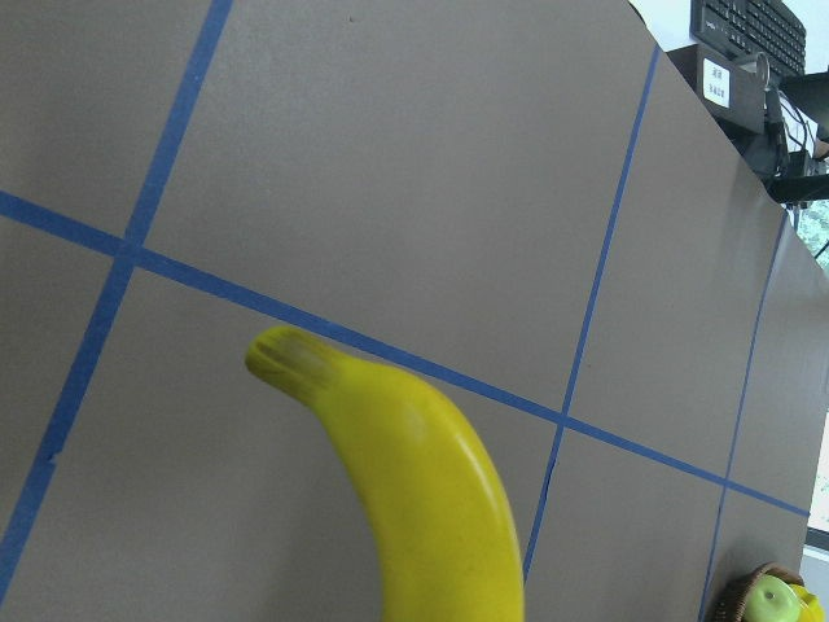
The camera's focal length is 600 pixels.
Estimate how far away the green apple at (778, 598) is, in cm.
77.3
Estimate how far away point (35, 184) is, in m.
0.270
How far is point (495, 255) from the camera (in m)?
0.474
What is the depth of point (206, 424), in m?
0.329
